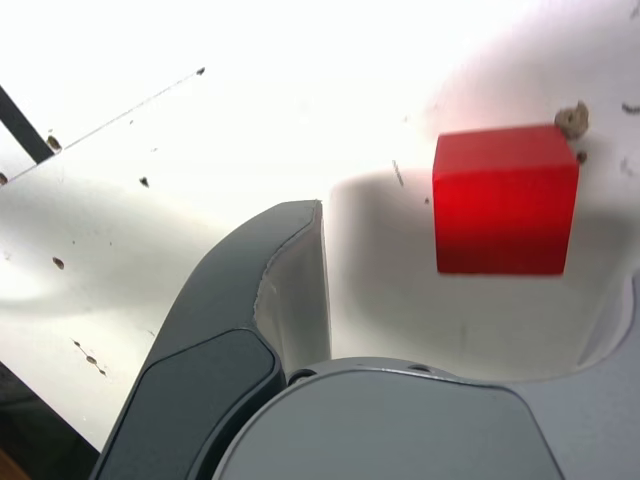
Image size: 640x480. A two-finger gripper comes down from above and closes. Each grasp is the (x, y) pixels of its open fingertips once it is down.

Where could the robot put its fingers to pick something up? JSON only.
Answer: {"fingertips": [[408, 190], [593, 180]]}

